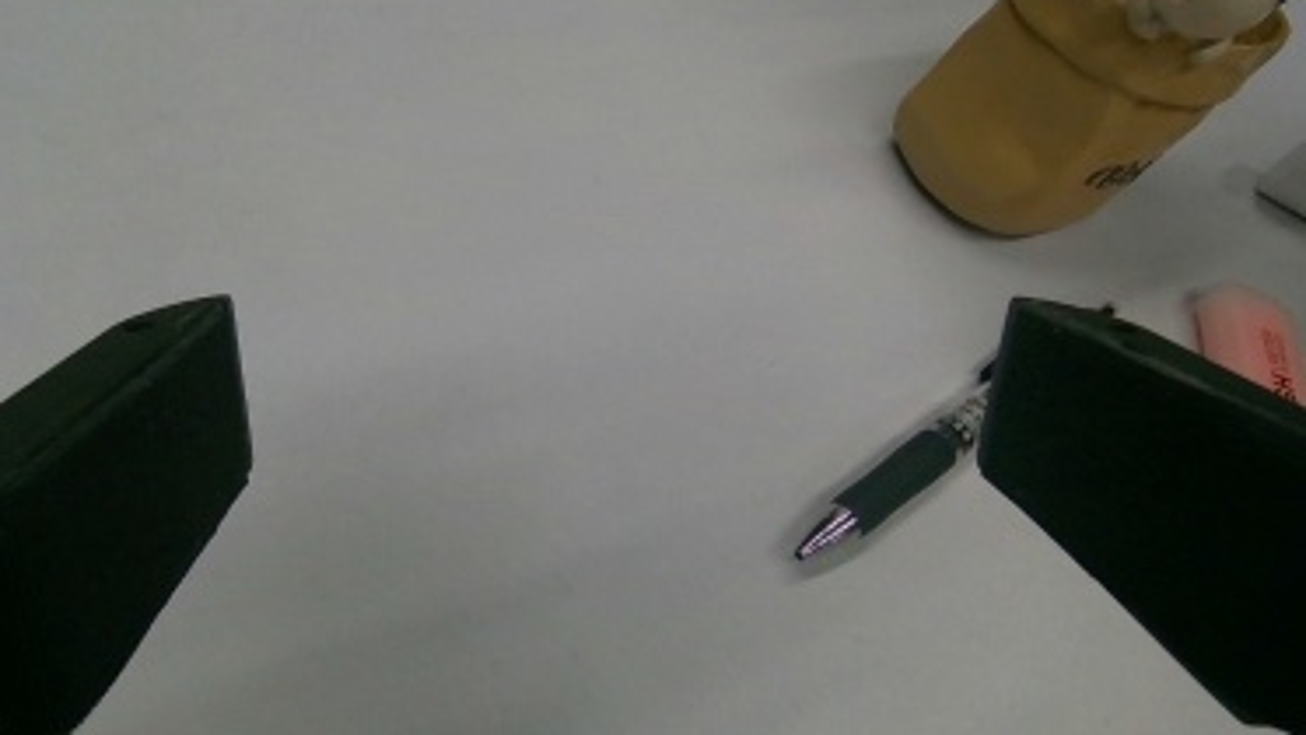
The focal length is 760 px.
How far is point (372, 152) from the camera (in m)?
0.223
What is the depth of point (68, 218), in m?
0.190
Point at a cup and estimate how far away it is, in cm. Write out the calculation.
Pixel: (1048, 120)
Endpoints: (991, 4), (1161, 155)
Size in the image = sqrt((1161 - 991)^2 + (155 - 4)^2) = 227 px
Physical size ≈ 6.9 cm
Distance from the camera = focal length * physical size / size in the image = 760 * 6.9 / 227 = 23.1 cm
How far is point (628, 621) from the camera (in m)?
0.162
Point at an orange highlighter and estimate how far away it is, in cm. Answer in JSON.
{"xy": [1248, 330], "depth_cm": 23.4}
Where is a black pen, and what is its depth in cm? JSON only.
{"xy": [891, 488], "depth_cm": 18.3}
